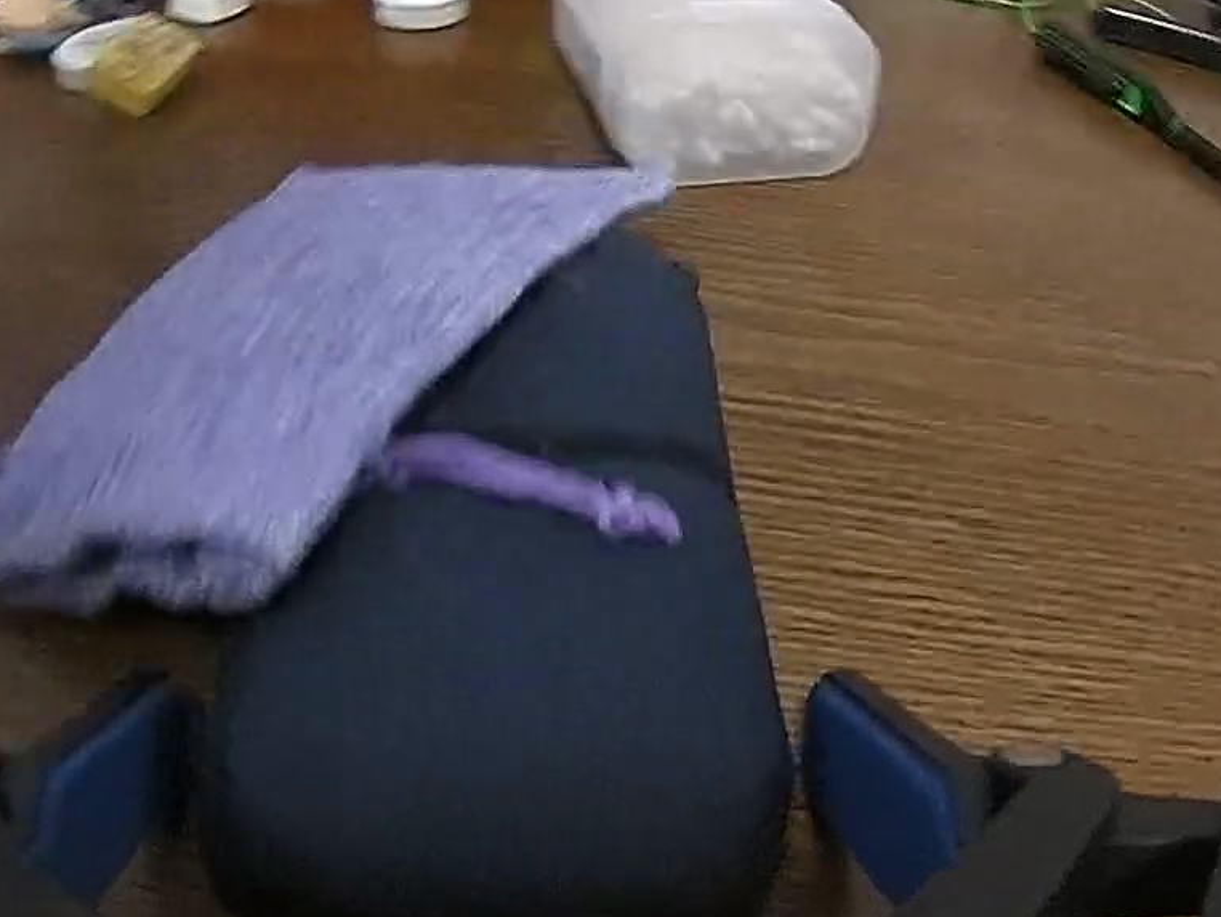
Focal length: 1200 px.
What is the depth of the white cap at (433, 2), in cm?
39.6
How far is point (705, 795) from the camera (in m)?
0.114
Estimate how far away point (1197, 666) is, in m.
0.170
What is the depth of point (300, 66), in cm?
35.3
